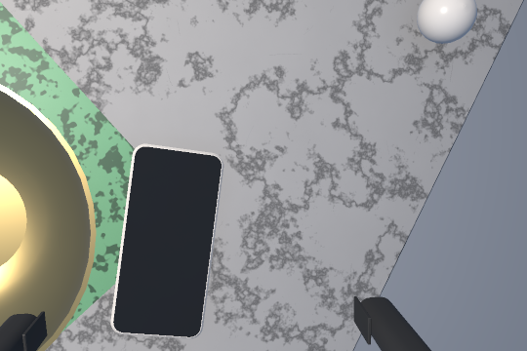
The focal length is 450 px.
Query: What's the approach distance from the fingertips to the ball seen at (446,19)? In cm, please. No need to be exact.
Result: 20 centimetres.
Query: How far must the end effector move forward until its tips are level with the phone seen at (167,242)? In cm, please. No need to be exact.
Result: 17 centimetres.
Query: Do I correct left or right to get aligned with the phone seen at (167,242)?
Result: Left.
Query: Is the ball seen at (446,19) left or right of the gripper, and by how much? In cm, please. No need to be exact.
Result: Right 18 centimetres.
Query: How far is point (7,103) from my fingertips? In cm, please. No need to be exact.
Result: 19 centimetres.
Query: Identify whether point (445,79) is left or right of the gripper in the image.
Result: Right.
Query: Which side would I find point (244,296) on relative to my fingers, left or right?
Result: Right.
